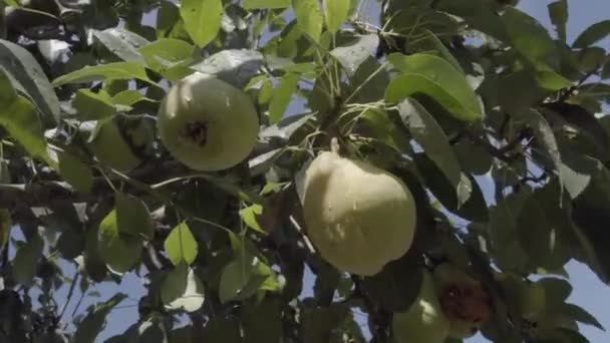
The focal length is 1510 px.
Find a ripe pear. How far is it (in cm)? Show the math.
Position in the image: (356, 214)
Opposite edges: (312, 161), (395, 259)
Span in the image = √((395 - 312)² + (259 - 161)²) = 128 px
Real span ≈ 7.9 cm
Distance = focal length · real span / span in the image = 1510 · 7.9 / 128 = 93.2 cm
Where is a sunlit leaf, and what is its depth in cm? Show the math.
Position in the image: (104, 73)
Opposite edges: (53, 80), (144, 69)
Span in the image = √((144 - 53)² + (80 - 69)²) = 92 px
Real span ≈ 5.9 cm
Distance = focal length · real span / span in the image = 1510 · 5.9 / 92 = 96.8 cm
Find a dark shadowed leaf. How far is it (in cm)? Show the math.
Position in the image: (432, 141)
Opposite edges: (404, 100), (467, 199)
Span in the image = √((467 - 404)² + (199 - 100)²) = 117 px
Real span ≈ 7.2 cm
Distance = focal length · real span / span in the image = 1510 · 7.2 / 117 = 92.9 cm
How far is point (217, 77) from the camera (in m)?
0.946
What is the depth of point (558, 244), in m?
1.145
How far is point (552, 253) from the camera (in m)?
1.132
